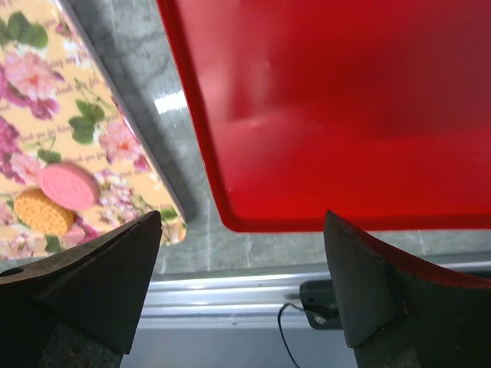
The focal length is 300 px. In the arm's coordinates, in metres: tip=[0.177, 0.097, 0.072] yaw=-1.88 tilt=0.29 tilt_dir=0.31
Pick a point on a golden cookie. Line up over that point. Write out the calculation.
Golden cookie: pixel (34, 208)
Going straight down, the gripper lands at: (260, 154)
Error right in the image ≈ -0.183 m
Error up in the image ≈ -0.058 m
Image right, in the arm's axes = (cos(yaw), sin(yaw)) = (cos(-1.88), sin(-1.88)) = (-0.304, -0.953)
Image up, in the arm's axes = (-sin(yaw), cos(yaw)) = (0.953, -0.304)
Move = error right * image right + error up * image up = -0.183 * (-0.304, -0.953) + (-0.058) * (0.953, -0.304) = (0.000, 0.192) m
Target = tip + move = (0.177, 0.097) + (0.000, 0.192) = (0.177, 0.289) m
Length of the move = sqrt(0.000^2 + 0.192^2) = 0.192 m
Already lined up (within 0.02 m)? 0.192 >= 0.02, so no
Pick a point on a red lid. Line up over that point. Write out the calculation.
Red lid: pixel (348, 106)
Going straight down, the gripper lands at: (260, 154)
Error right in the image ≈ 0.050 m
Error up in the image ≈ 0.036 m
Image right, in the arm's axes = (cos(yaw), sin(yaw)) = (cos(-1.88), sin(-1.88)) = (-0.304, -0.953)
Image up, in the arm's axes = (-sin(yaw), cos(yaw)) = (0.953, -0.304)
Move = error right * image right + error up * image up = 0.050 * (-0.304, -0.953) + 0.036 * (0.953, -0.304) = (0.019, -0.059) m
Target = tip + move = (0.177, 0.097) + (0.019, -0.059) = (0.196, 0.038) m
Length of the move = sqrt(0.019^2 + (-0.059)^2) = 0.062 m
Already lined up (within 0.02 m)? 0.062 >= 0.02, so no
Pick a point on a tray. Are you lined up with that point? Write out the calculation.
Tray: pixel (64, 111)
Going straight down, the gripper lands at: (260, 154)
Error right in the image ≈ -0.130 m
Error up in the image ≈ 0.025 m
Image right, in the arm's axes = (cos(yaw), sin(yaw)) = (cos(-1.88), sin(-1.88)) = (-0.304, -0.953)
Image up, in the arm's axes = (-sin(yaw), cos(yaw)) = (0.953, -0.304)
Move = error right * image right + error up * image up = -0.130 * (-0.304, -0.953) + 0.025 * (0.953, -0.304) = (0.063, 0.116) m
Target = tip + move = (0.177, 0.097) + (0.063, 0.116) = (0.240, 0.213) m
Length of the move = sqrt(0.063^2 + 0.116^2) = 0.132 m
Lined up (within 0.02 m)? 0.132 >= 0.02, so no
